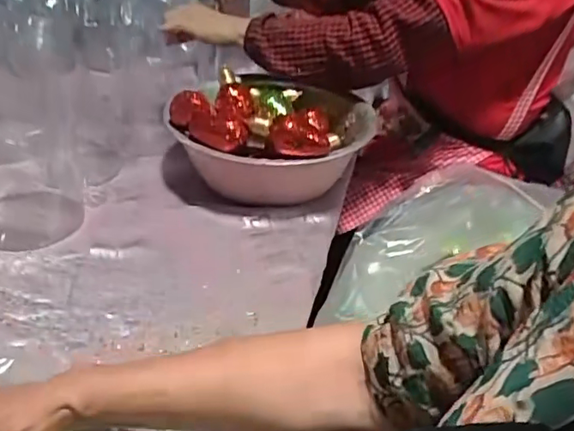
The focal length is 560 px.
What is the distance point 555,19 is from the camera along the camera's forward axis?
0.83m

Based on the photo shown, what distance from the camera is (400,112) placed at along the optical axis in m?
1.06

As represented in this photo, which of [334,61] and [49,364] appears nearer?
[49,364]

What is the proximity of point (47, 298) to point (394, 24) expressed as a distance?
0.57m

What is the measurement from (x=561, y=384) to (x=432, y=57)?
0.70m

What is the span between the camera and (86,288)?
61.0 cm

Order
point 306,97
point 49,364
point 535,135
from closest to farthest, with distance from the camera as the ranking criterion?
1. point 49,364
2. point 306,97
3. point 535,135

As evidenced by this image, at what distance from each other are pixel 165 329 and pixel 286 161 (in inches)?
9.48

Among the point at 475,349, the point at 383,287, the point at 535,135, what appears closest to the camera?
the point at 475,349

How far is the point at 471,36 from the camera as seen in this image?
80.3cm

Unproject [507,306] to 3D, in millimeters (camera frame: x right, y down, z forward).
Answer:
(103, 42, 263)

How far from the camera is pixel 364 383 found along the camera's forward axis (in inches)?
13.99

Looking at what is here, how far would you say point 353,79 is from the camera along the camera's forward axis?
0.84 metres

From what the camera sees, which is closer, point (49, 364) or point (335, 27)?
point (49, 364)

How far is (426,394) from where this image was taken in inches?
12.14

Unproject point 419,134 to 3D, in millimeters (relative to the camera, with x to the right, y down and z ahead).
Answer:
(230, -141, 976)

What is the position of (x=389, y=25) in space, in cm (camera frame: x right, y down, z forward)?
(14.3, -26.4, 77.8)

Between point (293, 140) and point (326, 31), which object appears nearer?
point (293, 140)

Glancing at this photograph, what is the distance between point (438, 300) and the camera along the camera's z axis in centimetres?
30.8

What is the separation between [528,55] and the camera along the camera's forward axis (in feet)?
2.80

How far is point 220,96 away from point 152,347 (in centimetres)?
41.4

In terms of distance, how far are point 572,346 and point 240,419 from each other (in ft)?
0.75

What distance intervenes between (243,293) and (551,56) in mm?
625
